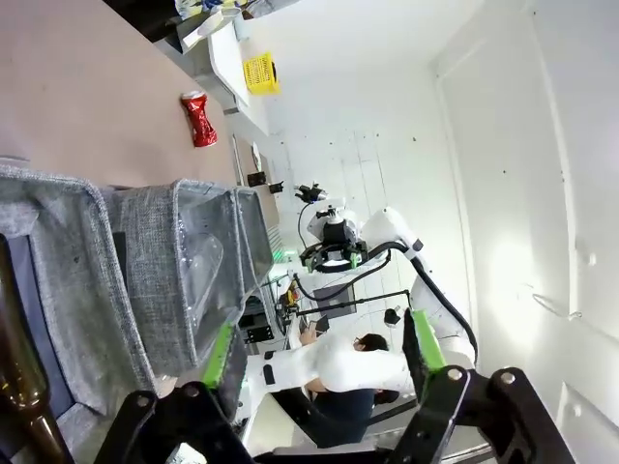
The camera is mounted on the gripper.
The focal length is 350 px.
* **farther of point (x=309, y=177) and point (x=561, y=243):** point (x=309, y=177)
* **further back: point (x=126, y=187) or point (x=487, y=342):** point (x=487, y=342)
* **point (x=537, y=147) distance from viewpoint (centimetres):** 193
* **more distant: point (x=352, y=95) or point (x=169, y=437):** point (x=352, y=95)
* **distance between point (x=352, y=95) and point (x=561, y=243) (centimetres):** 231
